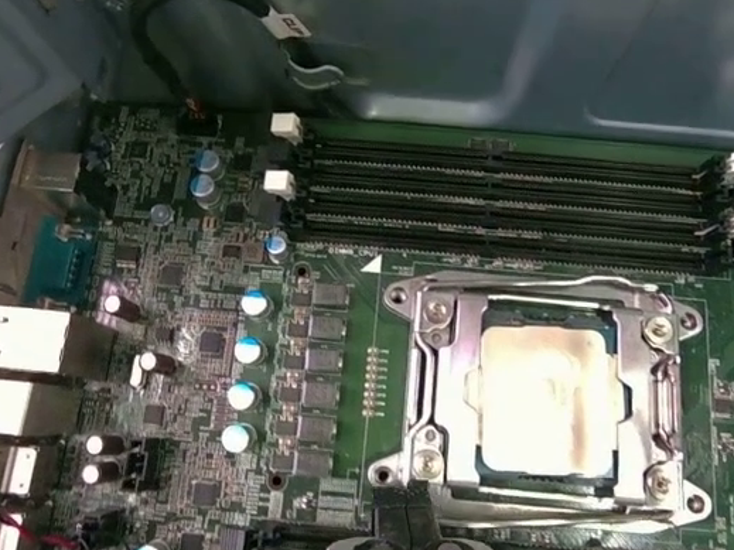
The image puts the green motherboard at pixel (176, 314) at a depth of 18.1 centimeters.
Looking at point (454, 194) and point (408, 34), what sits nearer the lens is point (408, 34).
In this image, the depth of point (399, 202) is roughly 18.6 centimeters.
